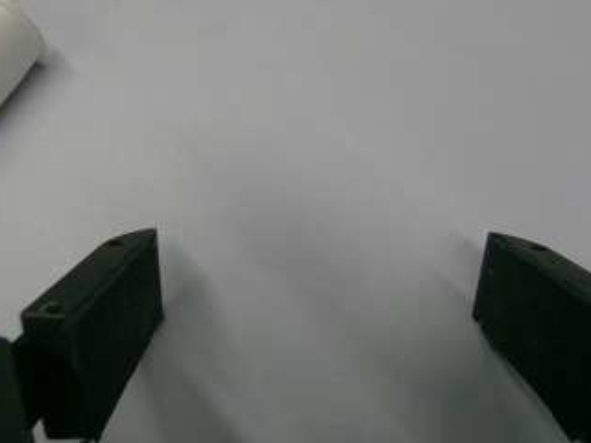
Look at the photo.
(1) What's the distance to the surface at <433, 19> from the camera position in cm? A rough figure will do.
Solution: 16
(2) In this picture, how far from the camera is the surface at <425, 235> in cm? A rough figure will do.
Solution: 11
(3) From the viewpoint of this shot, is the surface at <484, 124> under 6.7 cm away?
Solution: no
